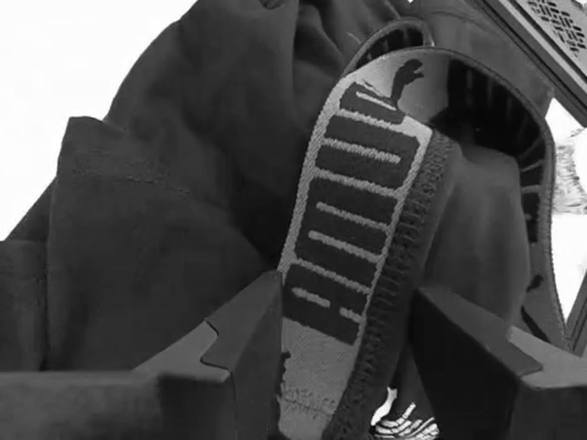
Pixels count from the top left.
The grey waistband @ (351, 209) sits 9.6 centimeters from the camera.
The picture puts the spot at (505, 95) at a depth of 12.1 centimeters.
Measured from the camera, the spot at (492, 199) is 10.7 centimeters away.
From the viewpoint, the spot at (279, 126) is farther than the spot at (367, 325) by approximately 5.8 centimeters.
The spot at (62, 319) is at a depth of 11.4 centimeters.
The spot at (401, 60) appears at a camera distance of 11.6 centimeters.
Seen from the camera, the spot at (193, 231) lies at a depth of 12.6 centimeters.
